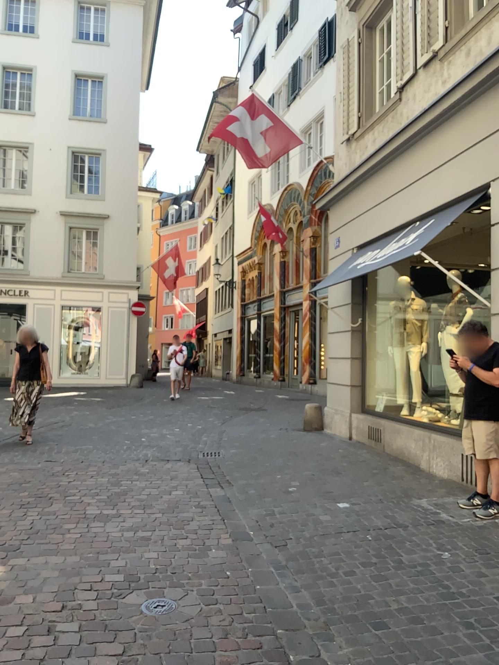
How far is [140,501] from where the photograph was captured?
4656 millimetres

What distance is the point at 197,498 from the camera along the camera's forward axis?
190 inches

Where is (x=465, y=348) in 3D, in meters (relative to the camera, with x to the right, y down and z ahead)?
(1.77, 0.14, 4.61)

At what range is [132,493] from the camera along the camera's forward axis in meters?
4.88

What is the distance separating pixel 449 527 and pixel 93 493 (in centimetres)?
291

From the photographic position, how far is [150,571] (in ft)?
10.7

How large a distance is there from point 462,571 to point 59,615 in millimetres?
2284

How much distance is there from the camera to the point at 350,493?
4.98 meters

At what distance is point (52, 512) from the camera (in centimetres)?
431

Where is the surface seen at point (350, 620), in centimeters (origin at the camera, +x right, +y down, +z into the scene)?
(50, 145, 279)

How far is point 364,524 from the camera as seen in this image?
13.7 feet

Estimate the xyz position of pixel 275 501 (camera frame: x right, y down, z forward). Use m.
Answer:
(0.21, 1.46, 4.79)

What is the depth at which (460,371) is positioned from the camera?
4723mm

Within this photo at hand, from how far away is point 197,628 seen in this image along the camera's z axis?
2.66m
